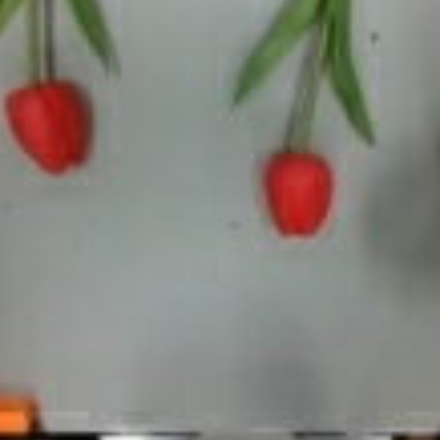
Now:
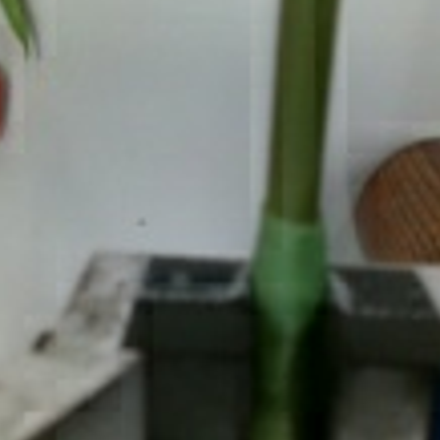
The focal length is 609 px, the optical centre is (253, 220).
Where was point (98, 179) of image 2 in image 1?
[187, 188]
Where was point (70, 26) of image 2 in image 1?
[146, 39]
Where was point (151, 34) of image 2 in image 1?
[225, 35]
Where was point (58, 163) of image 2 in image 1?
[146, 178]
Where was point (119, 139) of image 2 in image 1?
[203, 145]
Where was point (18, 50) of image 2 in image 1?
[97, 71]
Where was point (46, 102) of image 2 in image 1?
[129, 119]
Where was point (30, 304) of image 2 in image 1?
[132, 322]
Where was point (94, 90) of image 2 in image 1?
[175, 100]
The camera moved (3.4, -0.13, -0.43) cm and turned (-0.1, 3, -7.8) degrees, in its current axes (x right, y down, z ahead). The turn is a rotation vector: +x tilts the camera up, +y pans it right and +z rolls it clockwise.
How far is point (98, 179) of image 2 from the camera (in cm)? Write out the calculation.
Match in image 1: (187, 188)
Lens distortion: small
Corrected for the turn = (187, 188) rotated by (0.1, -3, 7.8) degrees = (160, 176)
Parallax in x = 160 - 98 = 62 px
Pixels from centre = 160 - 253 = -93 px
Depth = (focal length * move right - pixels from centre * move ahead) / parallax = (609 * 3.4 - (-93) * (-0.43)) / 62 = (2070.6 - 39.99) / 62 = 2030.61 / 62 = 32.8 cm
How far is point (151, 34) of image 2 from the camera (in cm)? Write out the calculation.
Match in image 1: (225, 35)
Lens distortion: small
Corrected for the turn = (225, 35) rotated by (0.1, -3, 7.8) degrees = (219, 29)
Parallax in x = 219 - 151 = 68 px
Pixels from centre = 219 - 253 = -34 px
Depth = (focal length * move right - pixels from centre * move ahead) / parallax = (609 * 3.4 - (-34) * (-0.43)) / 68 = (2070.6 - 14.62) / 68 = 2055.98 / 68 = 30.2 cm
